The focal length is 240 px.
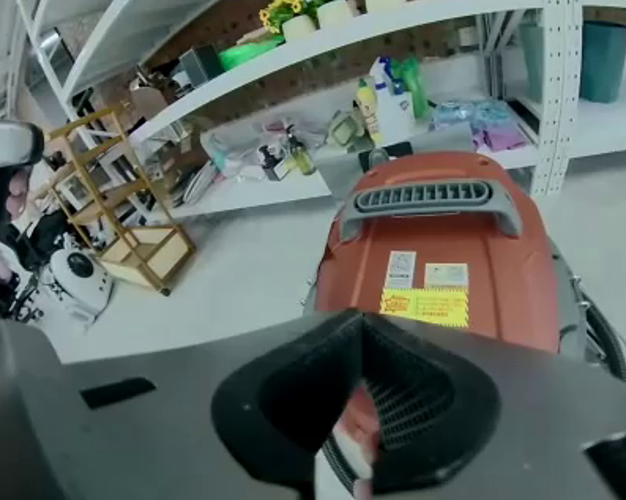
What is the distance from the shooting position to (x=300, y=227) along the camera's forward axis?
994 mm

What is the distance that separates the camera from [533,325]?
0.372 feet

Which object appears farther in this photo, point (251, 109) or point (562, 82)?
point (251, 109)

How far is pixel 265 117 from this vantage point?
128.2 centimetres

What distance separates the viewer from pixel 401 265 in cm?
18.2

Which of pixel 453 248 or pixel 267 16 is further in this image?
pixel 267 16

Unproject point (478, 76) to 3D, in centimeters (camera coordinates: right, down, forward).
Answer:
(73.7, -77.5, 72.0)

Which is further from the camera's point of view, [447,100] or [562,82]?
[447,100]

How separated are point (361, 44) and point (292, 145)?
0.656m

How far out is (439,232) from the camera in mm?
179

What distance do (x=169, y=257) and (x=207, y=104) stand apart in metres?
1.005

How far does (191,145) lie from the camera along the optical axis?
1.316 meters

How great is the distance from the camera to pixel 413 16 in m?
0.308

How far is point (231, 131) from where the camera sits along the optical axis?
4.758 feet

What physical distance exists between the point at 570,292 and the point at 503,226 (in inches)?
4.47

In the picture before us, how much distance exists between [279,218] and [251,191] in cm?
18.0

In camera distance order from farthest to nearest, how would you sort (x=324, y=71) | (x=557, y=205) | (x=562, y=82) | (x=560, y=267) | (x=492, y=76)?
(x=324, y=71) > (x=492, y=76) > (x=557, y=205) > (x=562, y=82) > (x=560, y=267)

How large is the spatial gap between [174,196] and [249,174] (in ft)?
1.603

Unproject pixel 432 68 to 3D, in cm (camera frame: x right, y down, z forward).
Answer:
(52.2, -81.6, 78.0)

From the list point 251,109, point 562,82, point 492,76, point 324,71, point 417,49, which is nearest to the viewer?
point 562,82

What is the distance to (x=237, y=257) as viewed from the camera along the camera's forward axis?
1061mm

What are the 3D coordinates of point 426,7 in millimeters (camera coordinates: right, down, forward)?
(208, -485, 284)

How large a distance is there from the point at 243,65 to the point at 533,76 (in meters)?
0.985
